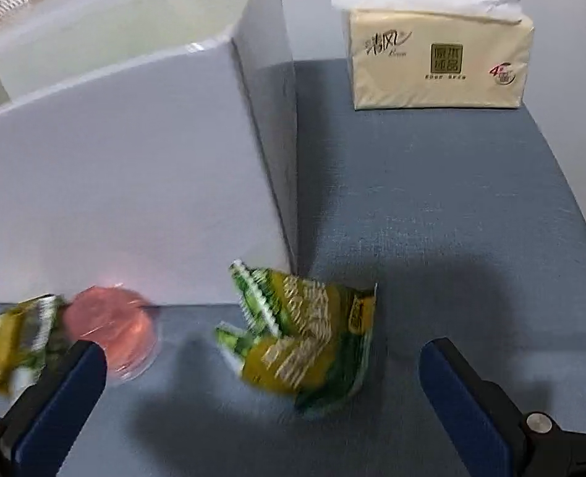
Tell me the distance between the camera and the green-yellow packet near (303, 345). Its depth is about 12.2 cm.
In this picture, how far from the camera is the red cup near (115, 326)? About 14.6 cm from the camera.
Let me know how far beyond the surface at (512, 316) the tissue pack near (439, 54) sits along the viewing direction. I'd say 6.9 cm.
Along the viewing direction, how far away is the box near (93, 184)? Maybe 11.3 cm.
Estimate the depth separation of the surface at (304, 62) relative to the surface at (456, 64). Approximately 10.9 cm.
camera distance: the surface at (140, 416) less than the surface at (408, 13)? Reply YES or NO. YES
